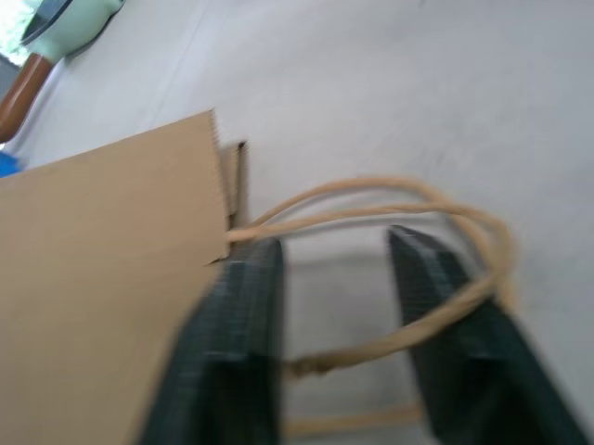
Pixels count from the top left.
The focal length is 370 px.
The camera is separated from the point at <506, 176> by 11.0 centimetres.
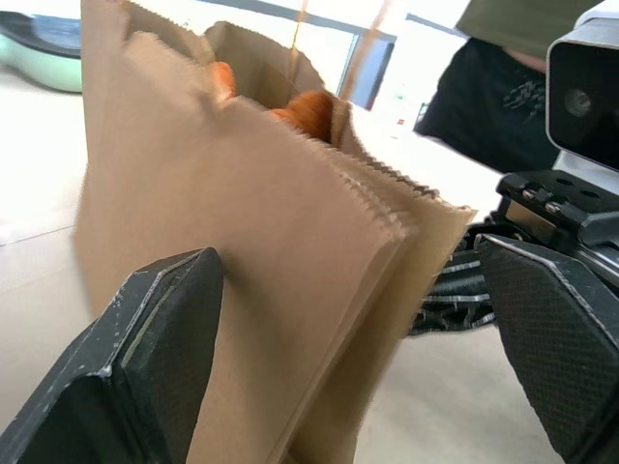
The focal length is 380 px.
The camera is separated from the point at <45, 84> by 39.3 centimetres.
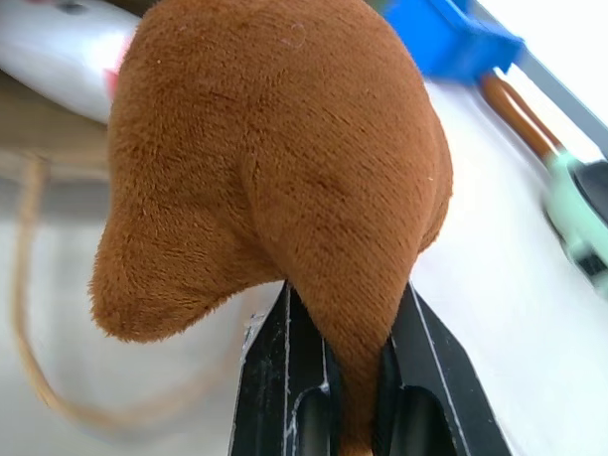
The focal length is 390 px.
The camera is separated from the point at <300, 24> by 7.1 centimetres.
